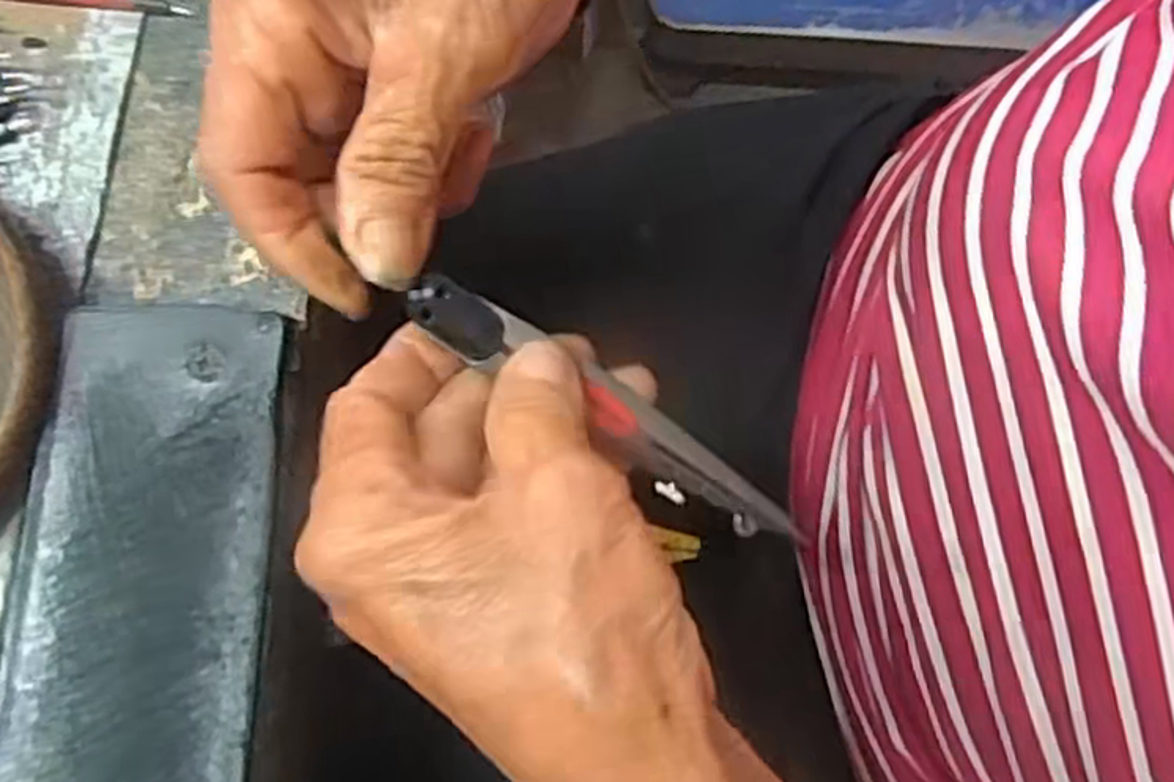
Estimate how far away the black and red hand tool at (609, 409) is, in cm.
24.1
